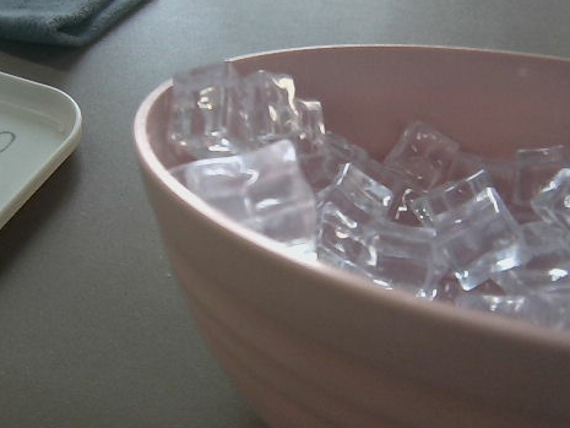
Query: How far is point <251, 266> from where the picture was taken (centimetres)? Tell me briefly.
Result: The z-distance from the camera to point <251, 266> is 9.9 centimetres.
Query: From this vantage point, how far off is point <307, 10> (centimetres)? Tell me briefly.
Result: In this image, the depth of point <307, 10> is roughly 40.0 centimetres.
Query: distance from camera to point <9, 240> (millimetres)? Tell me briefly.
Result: From the viewpoint of this photo, point <9, 240> is 245 millimetres away.
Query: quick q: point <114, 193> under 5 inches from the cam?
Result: No.
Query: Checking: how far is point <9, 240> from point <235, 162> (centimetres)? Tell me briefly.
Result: The 3D distance between point <9, 240> and point <235, 162> comes to 13.3 centimetres.
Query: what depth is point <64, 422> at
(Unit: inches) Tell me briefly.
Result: The camera sees point <64, 422> at a depth of 7.7 inches.
